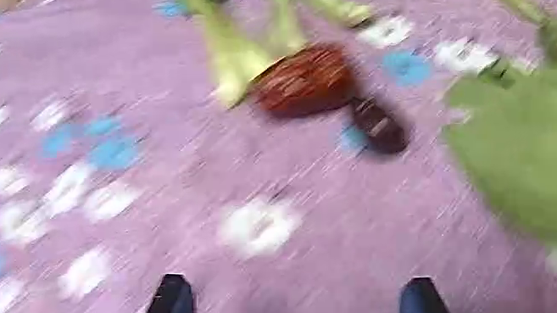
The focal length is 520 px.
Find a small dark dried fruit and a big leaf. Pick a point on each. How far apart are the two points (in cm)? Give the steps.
Small dark dried fruit: pixel (312, 82), depth ≈ 20.3 cm
Big leaf: pixel (553, 154), depth ≈ 16.7 cm
Difference across the image ≈ 8.8 cm
Depth difference = 20.3 - 16.7 = 3.6 cm
Straight-line distance = √(difference across the image² + depth difference²) = √(8.8² + 3.6²) = 9.5 cm
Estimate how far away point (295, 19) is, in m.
0.27
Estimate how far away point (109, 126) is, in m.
0.24
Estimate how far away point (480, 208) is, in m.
0.17
